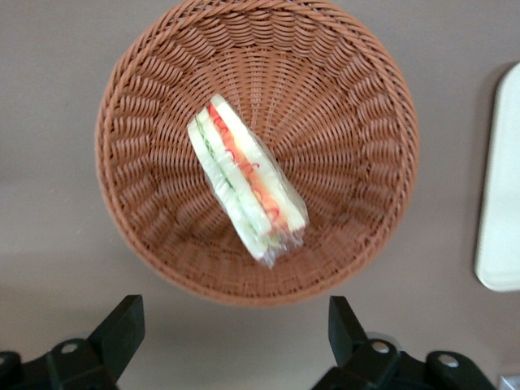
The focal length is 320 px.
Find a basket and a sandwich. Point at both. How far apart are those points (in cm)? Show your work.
Basket: at (357, 106), depth ≈ 31.0 cm
Sandwich: at (244, 180), depth ≈ 24.6 cm
Offset in the image plane ≈ 13.2 cm
Depth offset = 31.0 − 24.6 = 6.4 cm
Total distance = √(offset in the image plane² + depth offset²) = √(13.2² + 6.4²) = 14.7 cm
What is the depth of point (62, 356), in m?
0.10
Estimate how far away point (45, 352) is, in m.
0.41
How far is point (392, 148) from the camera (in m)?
0.29
